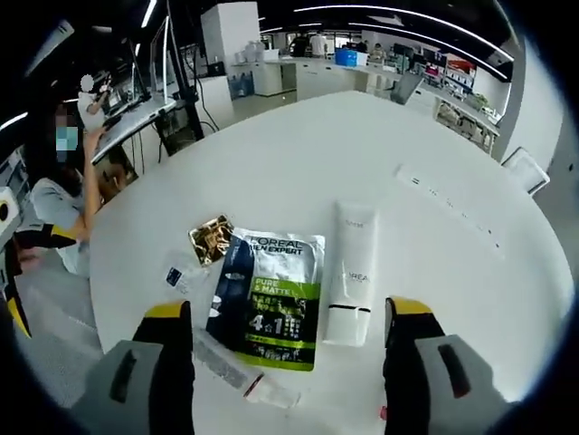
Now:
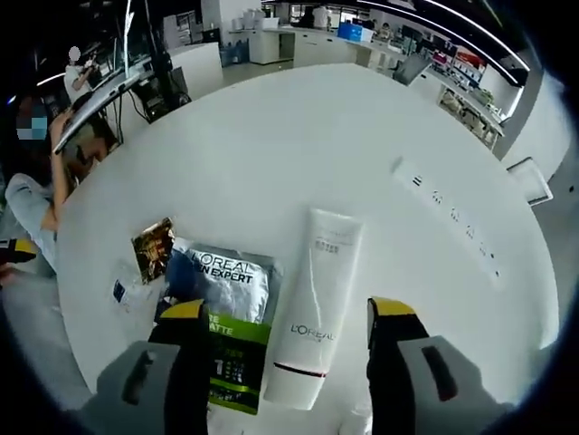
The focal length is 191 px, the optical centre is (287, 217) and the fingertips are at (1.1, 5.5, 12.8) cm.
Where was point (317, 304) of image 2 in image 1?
[355, 261]
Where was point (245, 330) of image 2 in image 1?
[300, 289]
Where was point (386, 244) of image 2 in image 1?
[397, 224]
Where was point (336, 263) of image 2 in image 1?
[363, 234]
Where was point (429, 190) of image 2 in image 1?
[426, 186]
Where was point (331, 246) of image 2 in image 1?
[358, 224]
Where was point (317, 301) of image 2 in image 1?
[354, 257]
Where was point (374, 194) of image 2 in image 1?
[384, 191]
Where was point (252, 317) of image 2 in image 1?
[305, 279]
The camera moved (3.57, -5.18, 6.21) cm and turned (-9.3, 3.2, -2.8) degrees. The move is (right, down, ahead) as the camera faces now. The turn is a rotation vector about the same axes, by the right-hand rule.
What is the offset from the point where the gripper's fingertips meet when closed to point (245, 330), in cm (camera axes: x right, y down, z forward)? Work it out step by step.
Match in image 1: (300, 289)
Lens distortion: too large to triangulate
Estimated depth ≈ 14.1 cm
Right of the camera ≈ -3.6 cm
Down from the camera ≈ 9.8 cm
Offset = (right, down, depth) − fingertips = (-3.6, 9.8, 14.1) − (1.1, 5.5, 12.8) = (-4.7, 4.3, 1.3) cm
Would the fingertips close on that exact spot? no
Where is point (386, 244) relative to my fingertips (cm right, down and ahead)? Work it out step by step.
Match in image 1: (397, 224)
Lens distortion: large, but it has little effect on this depth
Without the rotation = (397, 224) rotated by (9.3, -3.2, 2.8) degrees = (384, 198)
Parallax in y = 198 − 244 = -46 px
Pixels from centre = 198 − 217 = -19 px
Depth = (focal length × move down − pixels from centre × move ahead) ÷ parallax = (191 × (-5.18) − (-19) × 6.21) ÷ (-46) = (-989.38 − (-117.99)) ÷ (-46) = -871.39 ÷ (-46) = 18.9 cm
Right of the camera ≈ 11.0 cm
Down from the camera ≈ 3.0 cm
Offset = (right, down, depth) − fingertips = (11.0, 3.0, 18.9) − (1.1, 5.5, 12.8) = (9.9, -2.5, 6.1) cm
Would the fingertips close on that exact spot? no
